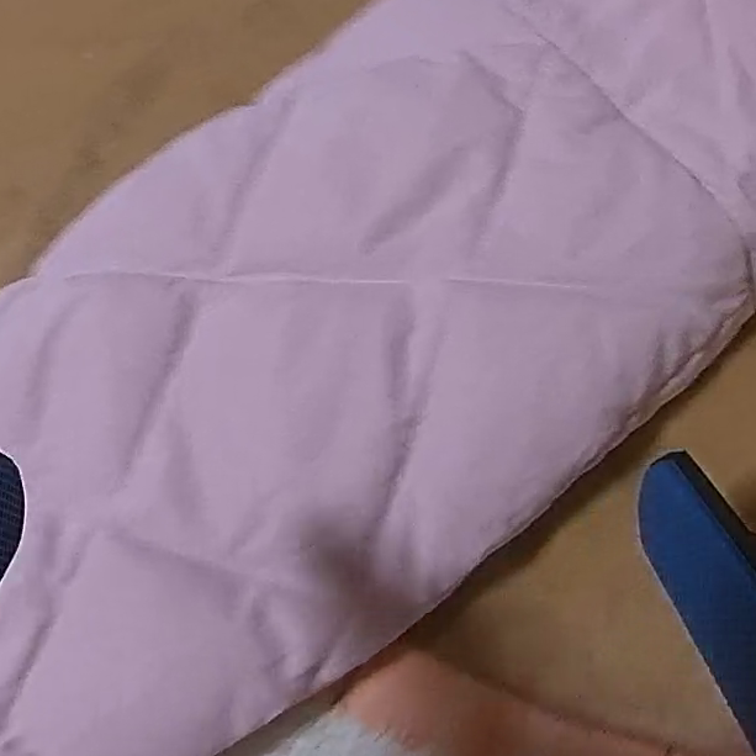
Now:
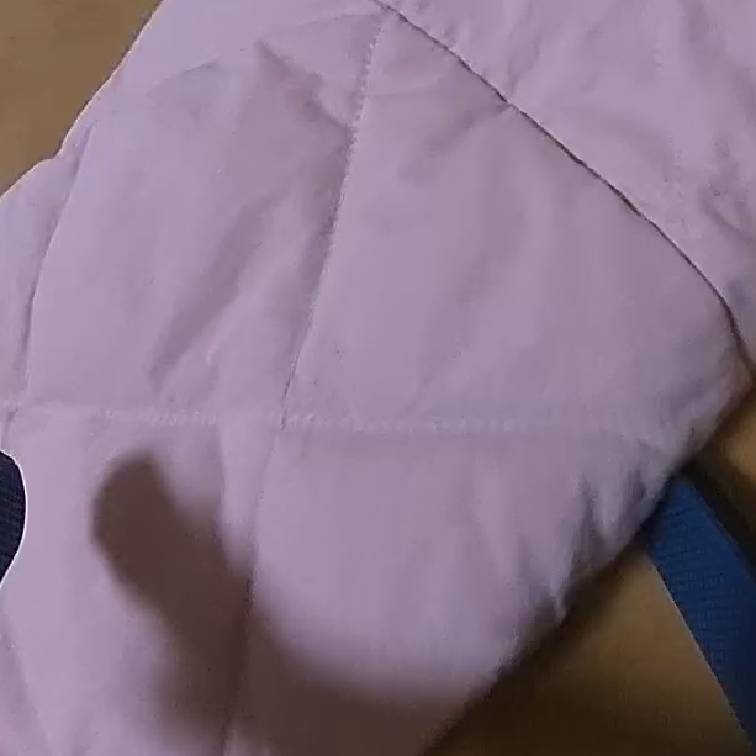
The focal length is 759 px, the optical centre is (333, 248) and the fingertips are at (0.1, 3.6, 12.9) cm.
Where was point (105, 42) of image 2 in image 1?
[294, 32]
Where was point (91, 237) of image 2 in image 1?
[315, 156]
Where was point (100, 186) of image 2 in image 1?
[326, 125]
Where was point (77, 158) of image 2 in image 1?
[286, 106]
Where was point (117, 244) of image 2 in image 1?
[335, 164]
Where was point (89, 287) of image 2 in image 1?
[304, 192]
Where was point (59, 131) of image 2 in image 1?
[252, 89]
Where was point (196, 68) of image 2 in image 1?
[407, 59]
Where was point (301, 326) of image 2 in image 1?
[484, 223]
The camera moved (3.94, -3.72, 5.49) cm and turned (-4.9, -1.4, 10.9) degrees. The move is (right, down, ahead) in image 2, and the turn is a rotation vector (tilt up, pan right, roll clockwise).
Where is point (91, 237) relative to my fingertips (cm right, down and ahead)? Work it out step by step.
In image 1: (315, 156)
Lens distortion: small
Without the rotation = (315, 156) rotated by (4.9, 1.4, -10.9) degrees = (310, 93)
Disparity in x = 310 − 91 = 219 px
Pixels from centre = 310 − 333 = -23 px
Depth = (focal length × move right − pixels from centre × move ahead) ÷ disparity = (759 × 3.94 − (-23) × 5.49) ÷ 219 = (2990.46 − (-126.27)) ÷ 219 = 3116.73 ÷ 219 = 14.2 cm
Right of the camera ≈ -4.7 cm
Down from the camera ≈ -0.2 cm
From the fingertips = (right, down, depth) − fingertips = (-4.7, -0.2, 14.2) − (0.1, 3.6, 12.9) = (-4.8, -3.8, 1.3) cm
Is that point where the fingertips would close? no
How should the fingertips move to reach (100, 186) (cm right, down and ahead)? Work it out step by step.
In image 1: (326, 125)
Lens distortion: small
Without the rotation = (326, 125) rotated by (4.9, 1.4, -10.9) degrees = (315, 60)
Disparity in x = 315 − 100 = 215 px
Pixels from centre = 315 − 333 = -18 px
Depth = (focal length × move right − pixels from centre × move ahead) ÷ disparity = (759 × 3.94 − (-18) × 5.49) ÷ 215 = (2990.46 − (-98.82)) ÷ 215 = 3089.28 ÷ 215 = 14.4 cm
Right of the camera ≈ -4.6 cm
Down from the camera ≈ -1.2 cm
From the fingertips = (right, down, depth) − fingertips = (-4.6, -1.2, 14.4) − (0.1, 3.6, 12.9) = (-4.7, -4.8, 1.5) cm
Is that point where the fingertips would close? no
